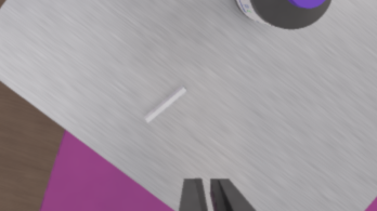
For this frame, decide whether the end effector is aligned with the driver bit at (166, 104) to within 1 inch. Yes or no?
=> No
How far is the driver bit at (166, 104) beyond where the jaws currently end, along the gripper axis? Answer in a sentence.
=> Moving straight along its axis, the tool tip reaches the level of the driver bit at (166, 104) after 13 inches.
